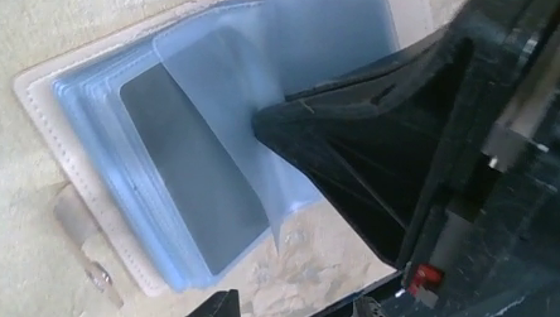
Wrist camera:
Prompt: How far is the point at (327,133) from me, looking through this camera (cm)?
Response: Its depth is about 18.8 cm.

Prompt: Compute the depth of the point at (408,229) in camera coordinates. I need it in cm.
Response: The point at (408,229) sits about 17.6 cm away.

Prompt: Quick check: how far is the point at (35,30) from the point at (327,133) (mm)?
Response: ~99 mm

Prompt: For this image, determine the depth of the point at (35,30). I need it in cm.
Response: About 18.3 cm.

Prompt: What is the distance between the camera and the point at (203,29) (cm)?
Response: 19.7 cm.

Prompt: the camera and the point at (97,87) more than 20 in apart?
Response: No

